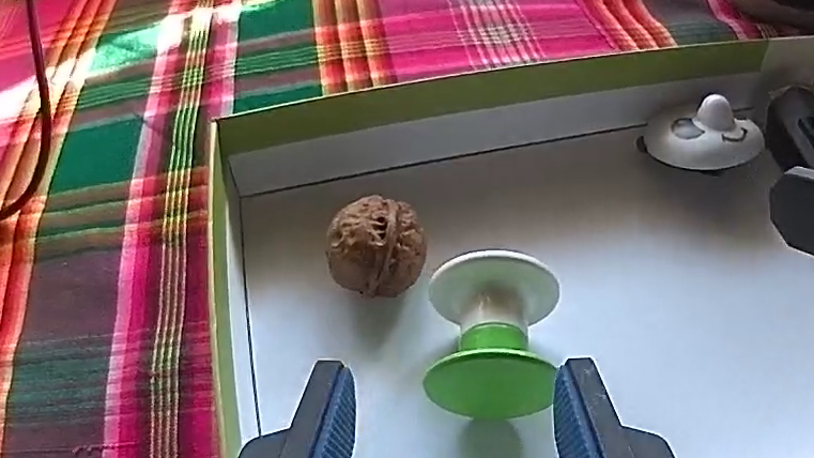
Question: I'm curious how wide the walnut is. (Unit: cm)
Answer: I'd estimate 2.7 cm.

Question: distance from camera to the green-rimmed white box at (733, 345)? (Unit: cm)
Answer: 17.8 cm or so.

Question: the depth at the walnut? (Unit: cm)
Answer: Roughly 17.4 cm from the viewpoint.

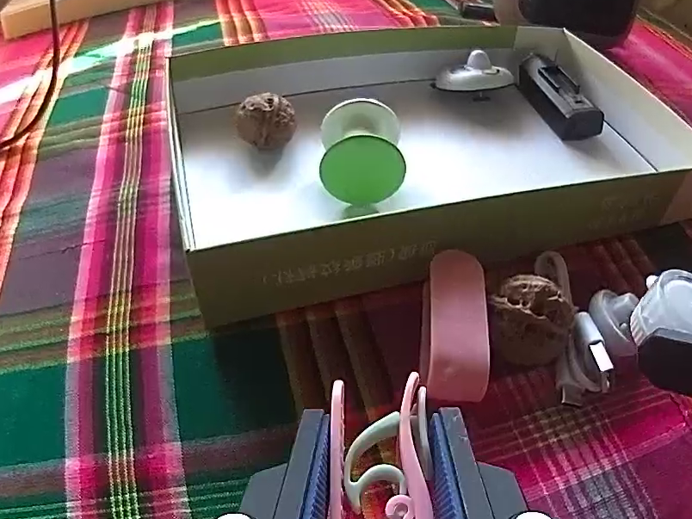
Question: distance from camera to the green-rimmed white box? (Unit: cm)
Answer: 17.3 cm or so.

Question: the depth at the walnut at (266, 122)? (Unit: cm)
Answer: Roughly 21.8 cm from the viewpoint.

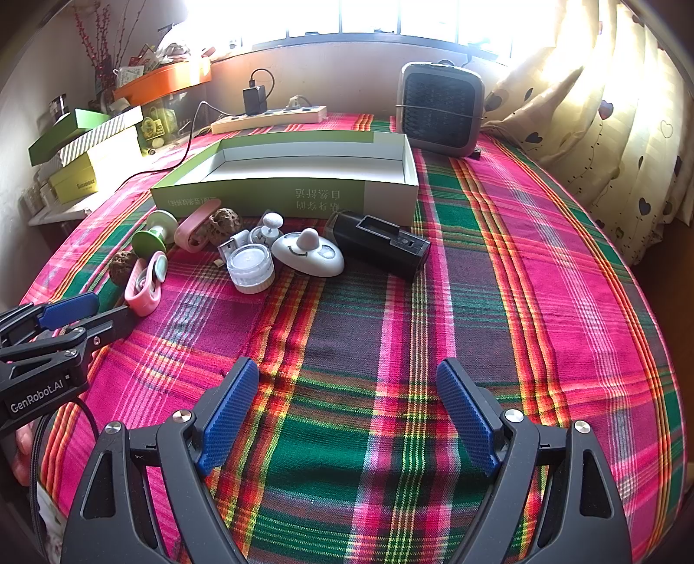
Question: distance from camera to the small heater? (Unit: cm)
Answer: 26.1 cm or so.

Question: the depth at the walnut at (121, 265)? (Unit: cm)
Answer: Roughly 14.5 cm from the viewpoint.

